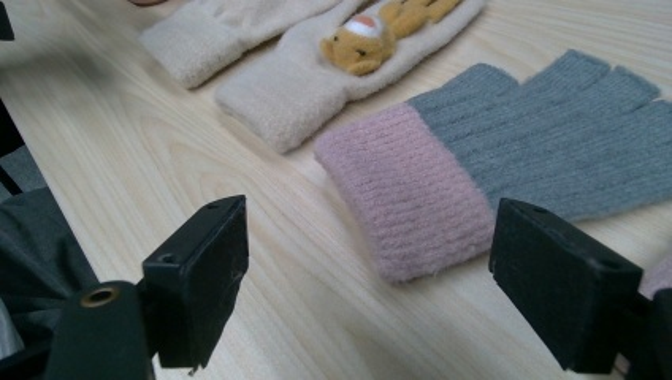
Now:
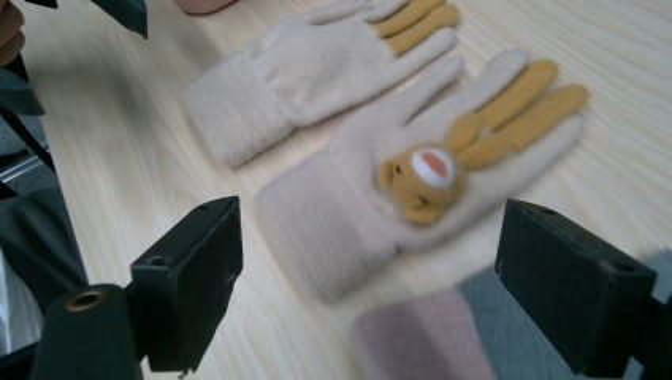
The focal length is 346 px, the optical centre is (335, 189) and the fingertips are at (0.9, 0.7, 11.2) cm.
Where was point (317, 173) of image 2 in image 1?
[269, 64]
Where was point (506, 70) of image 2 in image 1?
out of view
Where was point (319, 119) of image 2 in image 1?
[265, 38]
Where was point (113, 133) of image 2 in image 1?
[75, 93]
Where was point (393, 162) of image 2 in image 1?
[332, 37]
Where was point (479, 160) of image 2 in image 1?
[404, 26]
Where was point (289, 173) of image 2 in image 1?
[242, 70]
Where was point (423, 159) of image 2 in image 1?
[354, 20]
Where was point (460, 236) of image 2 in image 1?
[398, 84]
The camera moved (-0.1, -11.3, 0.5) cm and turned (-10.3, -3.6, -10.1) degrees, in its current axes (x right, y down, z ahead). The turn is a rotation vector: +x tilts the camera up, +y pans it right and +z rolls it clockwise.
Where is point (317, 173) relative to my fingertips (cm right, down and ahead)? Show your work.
In image 1: (269, 64)
Lens distortion: small
Without the rotation = (269, 64) rotated by (10.3, 3.6, 10.1) degrees = (317, -19)
Parallax in y = -19 − 173 = -192 px
Pixels from centre = -19 − 189 = -208 px
Depth = (focal length × move down − pixels from centre × move ahead) / parallax = (346 × (-11.3) − (-208) × 0.5) / (-192) = (-3909.8 − (-104)) / (-192) = -3805.8 / (-192) = 19.8 cm
Right of the camera = (x − centre x) × depth / focal length = (317 − 335) × 19.8 / 346 = -1.0 cm
Down from the camera = (y − centre y) × depth / focal length = (173 − 189) × 19.8 / 346 = -0.9 cm
Offset = (right, down, depth) − fingertips = (-1.0, -0.9, 19.8) − (0.9, 0.7, 11.2) = (-1.9, -1.6, 8.6) cm
Between the fingers? no
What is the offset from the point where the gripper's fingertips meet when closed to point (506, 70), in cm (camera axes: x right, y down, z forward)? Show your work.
In image 1: out of view, so can't triangulate
Depth by eye ≈ 21.2 cm
Right of the camera ≈ 10.6 cm
Down from the camera ≈ -7.4 cm
Offset = (right, down, depth) − fingertips = (10.6, -7.4, 21.2) − (0.9, 0.7, 11.2) = (9.7, -8.1, 10.0) cm
Between the fingers? no
